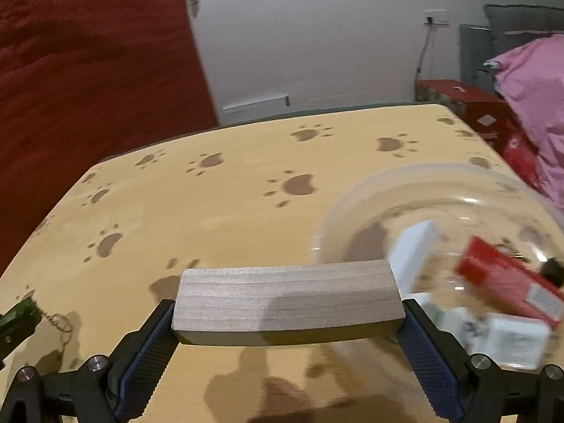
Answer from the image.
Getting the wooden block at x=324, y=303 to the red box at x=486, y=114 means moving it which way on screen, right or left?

right

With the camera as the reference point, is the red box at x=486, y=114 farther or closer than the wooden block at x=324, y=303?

farther

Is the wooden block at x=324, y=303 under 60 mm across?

yes

